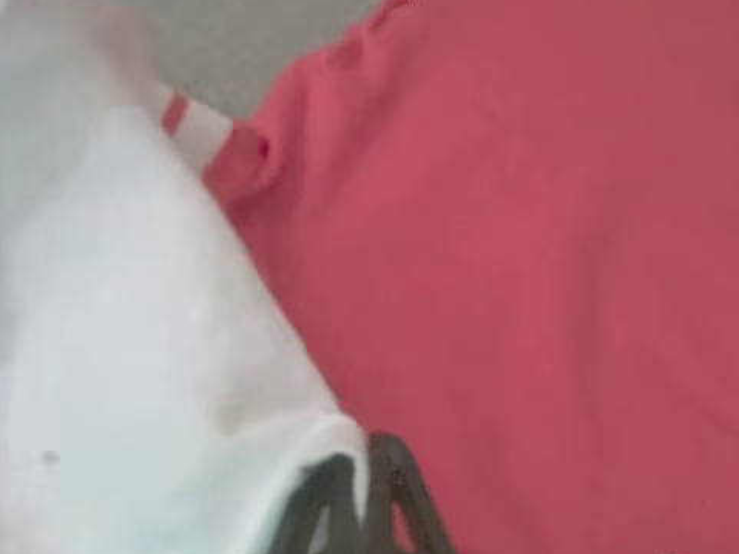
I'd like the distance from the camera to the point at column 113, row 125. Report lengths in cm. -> 12.8 cm.
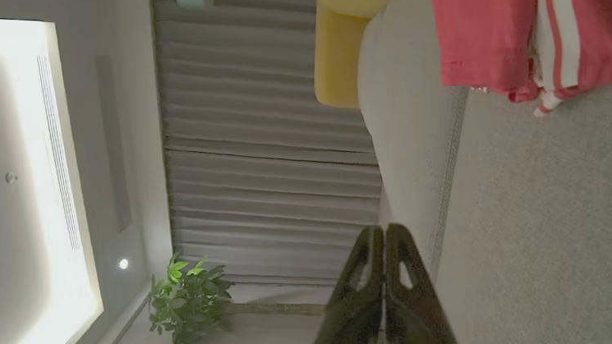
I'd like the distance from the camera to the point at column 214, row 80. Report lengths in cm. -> 375.7 cm.
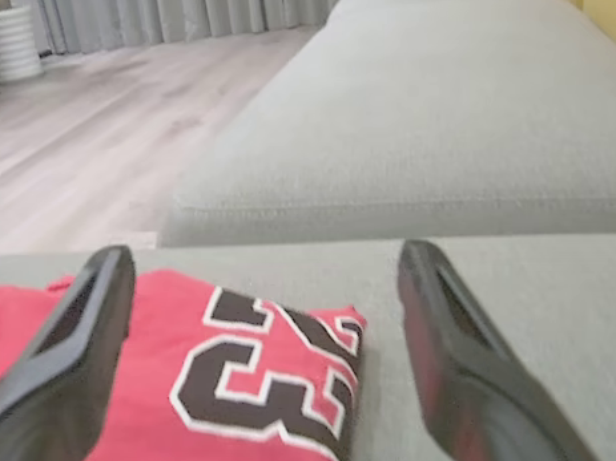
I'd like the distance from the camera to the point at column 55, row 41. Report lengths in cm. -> 391.0 cm.
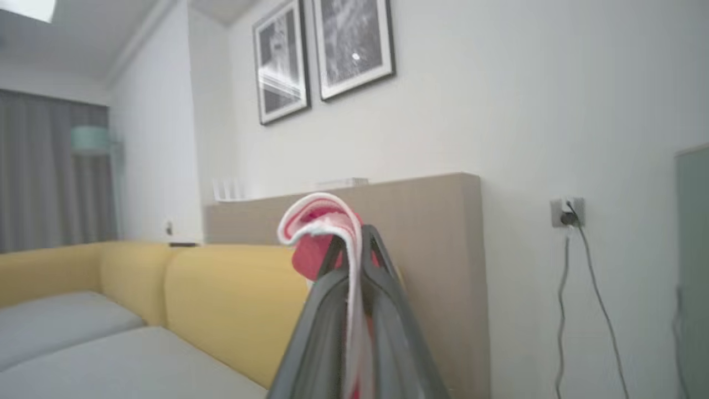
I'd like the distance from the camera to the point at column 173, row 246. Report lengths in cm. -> 133.7 cm.
